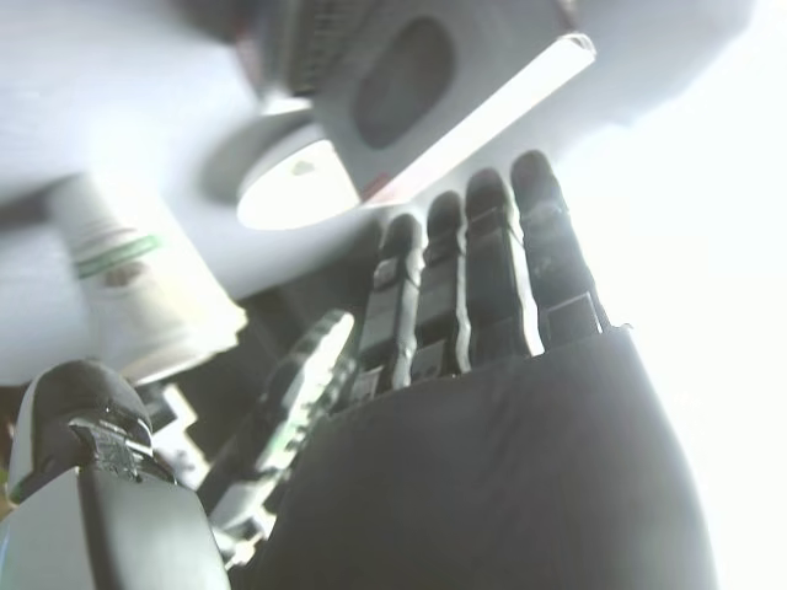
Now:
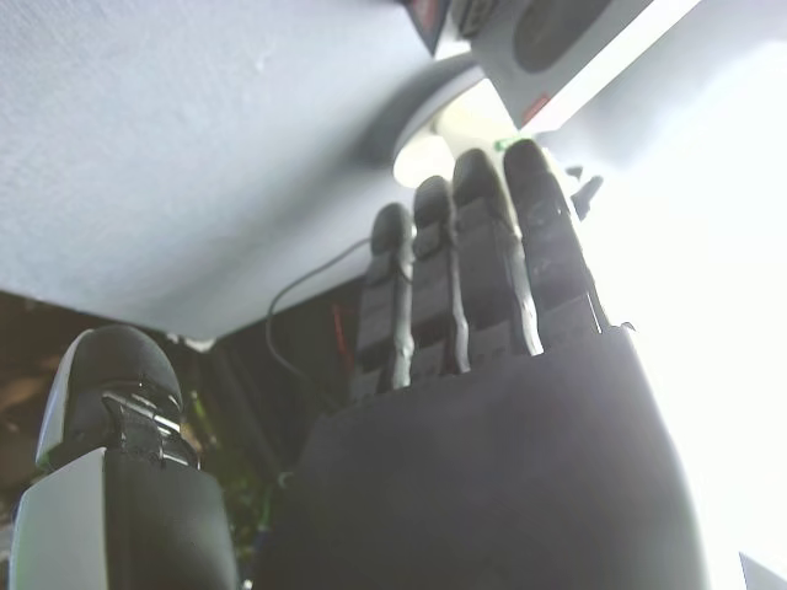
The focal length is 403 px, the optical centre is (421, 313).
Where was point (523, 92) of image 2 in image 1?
[365, 167]
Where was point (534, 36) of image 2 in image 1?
[373, 111]
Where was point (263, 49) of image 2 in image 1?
[34, 77]
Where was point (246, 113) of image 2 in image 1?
[21, 146]
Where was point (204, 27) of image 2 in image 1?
out of view
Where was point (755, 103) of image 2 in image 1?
[596, 179]
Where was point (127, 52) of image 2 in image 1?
out of view
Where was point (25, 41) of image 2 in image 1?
out of view
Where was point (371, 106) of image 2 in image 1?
[207, 145]
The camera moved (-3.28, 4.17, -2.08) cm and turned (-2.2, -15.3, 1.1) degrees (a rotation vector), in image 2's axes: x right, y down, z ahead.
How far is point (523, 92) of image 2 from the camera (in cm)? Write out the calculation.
In image 1: (365, 167)
Lens distortion: small
Without the rotation = (365, 167) rotated by (2.2, 15.3, -1.1) degrees = (470, 150)
Disparity in y = 150 − 92 = 58 px
Pixels from centre = 150 − 313 = -163 px
Depth = (focal length × move down − pixels from centre × move ahead) ÷ disparity = (403 × 4.17 − (-163) × (-2.08)) ÷ 58 = (1680.51 − 339.04) ÷ 58 = 1341.47 ÷ 58 = 23.1 cm
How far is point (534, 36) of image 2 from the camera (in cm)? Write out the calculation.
In image 1: (373, 111)
Lens distortion: small
Without the rotation = (373, 111) rotated by (2.2, 15.3, -1.1) degrees = (477, 91)
Disparity in x = 477 − 534 = -57 px
Pixels from centre = 477 − 421 = 56 px
Depth = (focal length × move right − pixels from centre × move ahead) ÷ disparity = (403 × (-3.28) − 56 × (-2.08)) ÷ (-57) = (-1321.84 − (-116.48)) ÷ (-57) = -1205.36 ÷ (-57) = 21.1 cm
